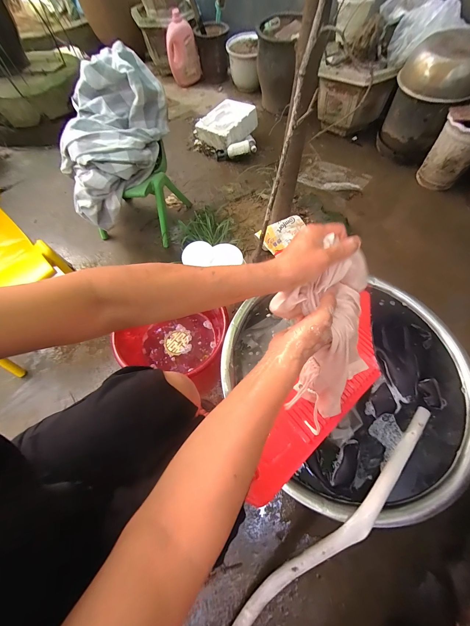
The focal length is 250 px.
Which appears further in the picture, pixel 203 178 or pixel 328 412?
pixel 203 178

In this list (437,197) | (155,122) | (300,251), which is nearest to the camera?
(300,251)

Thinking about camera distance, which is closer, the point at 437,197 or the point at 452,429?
the point at 452,429

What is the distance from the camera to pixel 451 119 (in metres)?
1.045

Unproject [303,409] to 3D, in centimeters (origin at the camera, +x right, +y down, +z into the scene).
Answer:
(15.8, 22.3, 57.9)

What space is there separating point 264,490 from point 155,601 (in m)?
0.368

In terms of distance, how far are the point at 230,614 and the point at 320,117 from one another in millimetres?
2153

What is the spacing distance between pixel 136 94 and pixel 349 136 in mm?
1267

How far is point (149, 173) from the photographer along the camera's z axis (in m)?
0.917

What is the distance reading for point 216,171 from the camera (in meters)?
1.454

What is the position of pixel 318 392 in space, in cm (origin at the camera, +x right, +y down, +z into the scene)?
(15.7, 15.1, 47.2)

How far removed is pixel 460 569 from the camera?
0.531 metres

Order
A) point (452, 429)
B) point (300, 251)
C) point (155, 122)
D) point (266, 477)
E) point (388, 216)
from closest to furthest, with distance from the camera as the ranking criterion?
point (300, 251) → point (266, 477) → point (452, 429) → point (155, 122) → point (388, 216)

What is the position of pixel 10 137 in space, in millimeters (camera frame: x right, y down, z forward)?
(-1157, -903, 1284)

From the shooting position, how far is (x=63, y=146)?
2.605 ft

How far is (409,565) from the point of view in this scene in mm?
595

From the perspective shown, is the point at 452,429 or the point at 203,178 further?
the point at 203,178

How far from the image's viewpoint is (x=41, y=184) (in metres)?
1.250

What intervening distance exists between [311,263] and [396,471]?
20.62 inches

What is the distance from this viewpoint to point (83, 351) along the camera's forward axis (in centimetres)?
85.0

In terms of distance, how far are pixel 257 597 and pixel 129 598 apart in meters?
0.552

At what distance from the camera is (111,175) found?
32.23 inches

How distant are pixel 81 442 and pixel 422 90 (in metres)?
1.741
